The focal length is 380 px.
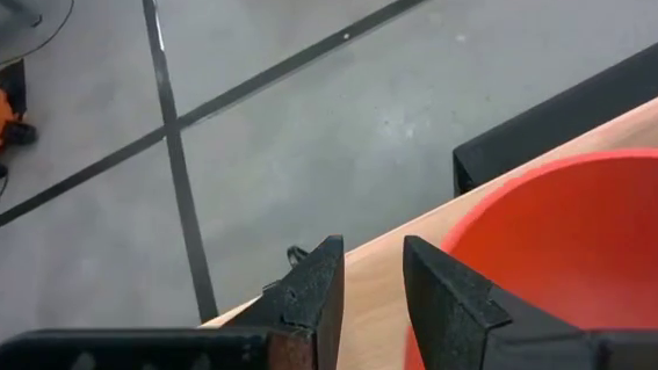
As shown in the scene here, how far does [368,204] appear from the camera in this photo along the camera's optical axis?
1.27 metres

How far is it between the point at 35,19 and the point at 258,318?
9.750 ft

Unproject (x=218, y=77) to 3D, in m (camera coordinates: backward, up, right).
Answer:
(-1.683, 0.480, -0.489)

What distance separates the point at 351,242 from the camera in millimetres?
1250

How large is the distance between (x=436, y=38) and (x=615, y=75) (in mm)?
813

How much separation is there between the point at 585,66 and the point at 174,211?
1572 mm

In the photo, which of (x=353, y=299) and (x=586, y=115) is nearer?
(x=353, y=299)

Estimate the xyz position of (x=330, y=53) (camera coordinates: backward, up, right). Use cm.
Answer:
(-153.3, 53.5, 0.5)

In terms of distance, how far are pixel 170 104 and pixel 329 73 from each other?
2.492 feet

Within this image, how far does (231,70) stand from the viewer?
5.490 ft

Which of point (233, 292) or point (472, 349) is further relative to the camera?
point (233, 292)

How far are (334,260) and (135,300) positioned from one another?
1.60m

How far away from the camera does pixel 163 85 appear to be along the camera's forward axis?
5.834 feet

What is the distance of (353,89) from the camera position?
1.44 m

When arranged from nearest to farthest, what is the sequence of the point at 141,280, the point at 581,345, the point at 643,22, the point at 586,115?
the point at 581,345 → the point at 586,115 → the point at 643,22 → the point at 141,280

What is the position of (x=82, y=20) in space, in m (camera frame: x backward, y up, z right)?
(-2.171, 0.943, -1.406)

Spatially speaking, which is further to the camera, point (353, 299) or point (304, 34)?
point (304, 34)

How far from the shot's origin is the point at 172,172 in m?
1.59

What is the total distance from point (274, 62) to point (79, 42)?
1.28 m

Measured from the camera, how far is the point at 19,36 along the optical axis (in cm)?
231.2

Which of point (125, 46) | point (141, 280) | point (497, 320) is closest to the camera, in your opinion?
point (497, 320)

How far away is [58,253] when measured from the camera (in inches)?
64.89

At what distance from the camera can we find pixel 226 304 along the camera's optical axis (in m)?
1.32
